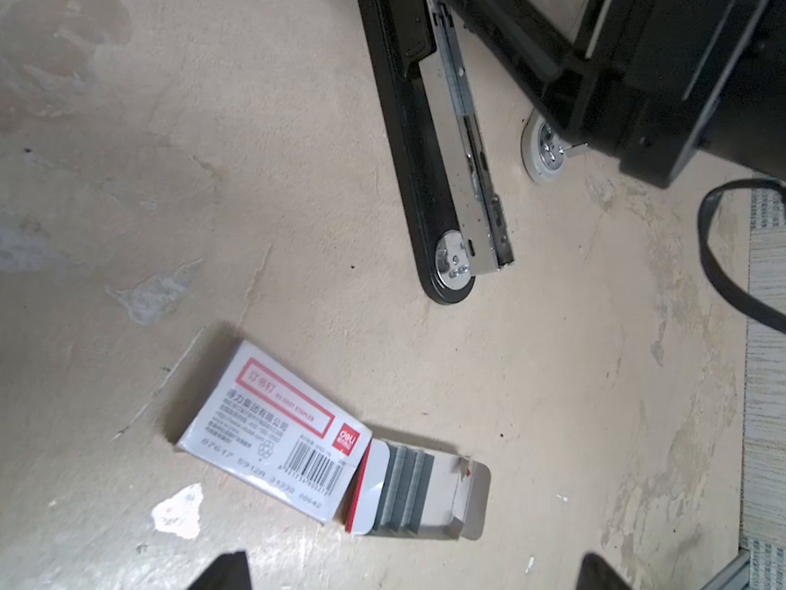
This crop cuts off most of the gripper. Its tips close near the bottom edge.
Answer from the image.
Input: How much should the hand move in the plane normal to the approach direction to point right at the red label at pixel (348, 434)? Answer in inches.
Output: The gripper should go 0.9 inches left and 1.4 inches down.
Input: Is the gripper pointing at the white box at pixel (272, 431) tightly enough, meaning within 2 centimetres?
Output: no
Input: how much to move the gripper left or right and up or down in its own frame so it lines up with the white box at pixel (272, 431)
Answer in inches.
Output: Move 1.9 inches left and 0.8 inches down.
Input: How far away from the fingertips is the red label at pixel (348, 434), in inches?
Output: Approximately 3.8 inches.
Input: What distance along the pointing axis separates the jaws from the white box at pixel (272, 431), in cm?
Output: Around 7.1 centimetres forward.
